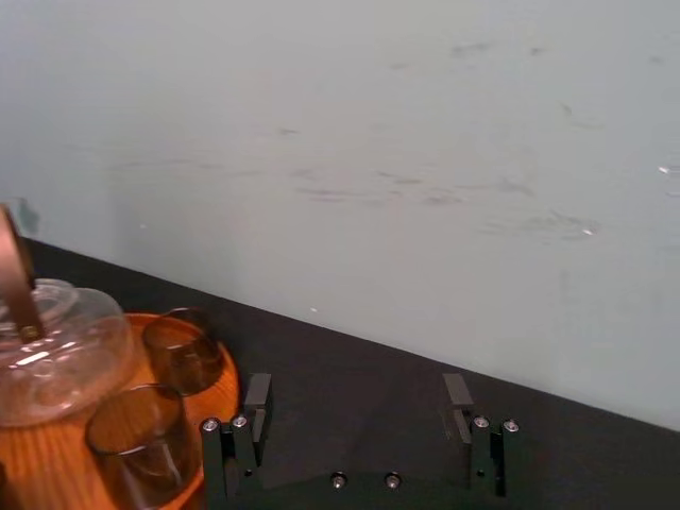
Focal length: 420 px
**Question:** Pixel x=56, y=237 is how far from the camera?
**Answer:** ~76.8 cm.

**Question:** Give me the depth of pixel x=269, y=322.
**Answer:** ~50.9 cm.

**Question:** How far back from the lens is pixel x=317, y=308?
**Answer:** ~50.1 cm.

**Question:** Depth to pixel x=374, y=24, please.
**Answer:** ~34.6 cm.

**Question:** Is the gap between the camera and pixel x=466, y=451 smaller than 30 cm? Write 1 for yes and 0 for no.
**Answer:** 1

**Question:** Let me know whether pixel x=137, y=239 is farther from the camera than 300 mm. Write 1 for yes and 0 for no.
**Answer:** 1

